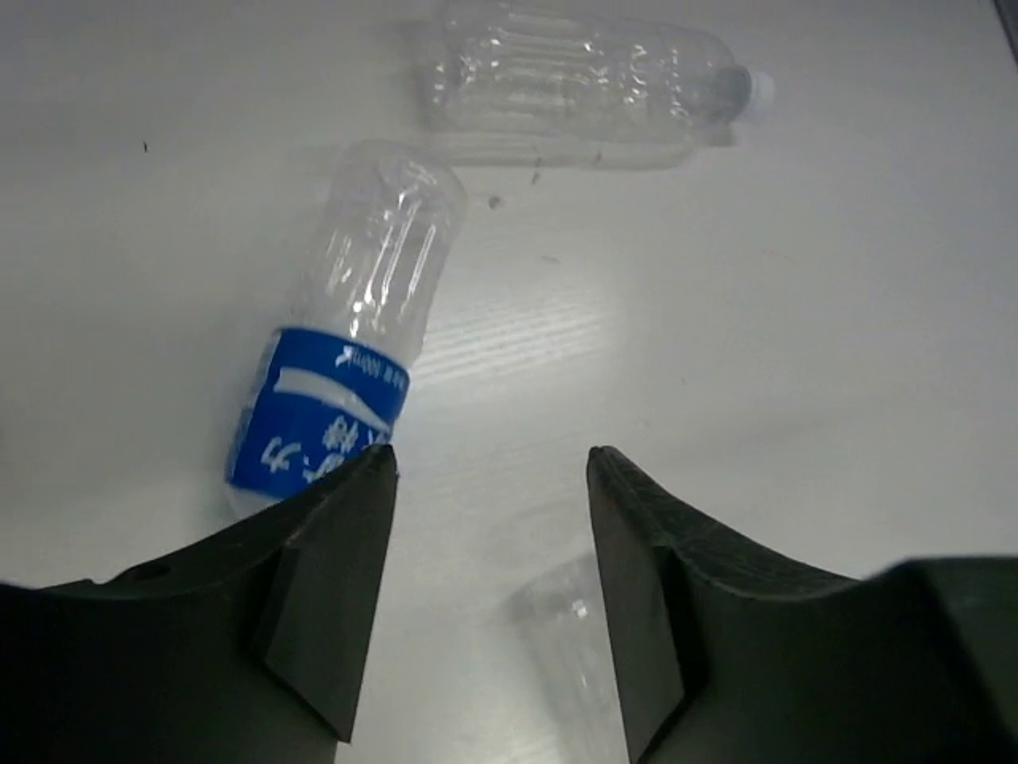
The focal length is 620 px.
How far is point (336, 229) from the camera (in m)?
0.275
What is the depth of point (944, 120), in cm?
48.0
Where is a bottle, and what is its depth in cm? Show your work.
Position in the image: (330, 385)
Edges: (289, 319), (410, 363)
Span in the image = sqrt((410 - 289)^2 + (363 - 319)^2) = 129 px
Physical span: about 5.4 cm
Distance from the camera = focal length * physical span / span in the image = 620 * 5.4 / 129 = 26.0 cm
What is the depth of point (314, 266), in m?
0.270
